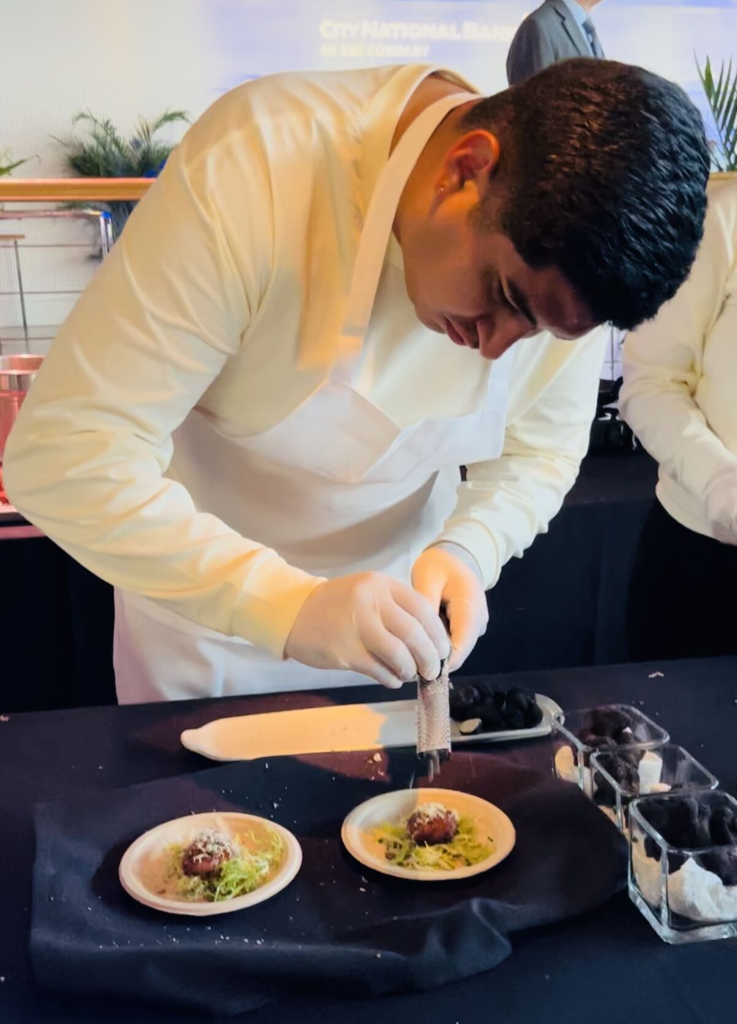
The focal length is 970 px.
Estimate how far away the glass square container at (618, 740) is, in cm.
101.1
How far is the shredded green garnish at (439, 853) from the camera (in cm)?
87.7
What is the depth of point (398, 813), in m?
0.917
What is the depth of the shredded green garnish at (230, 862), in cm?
82.1
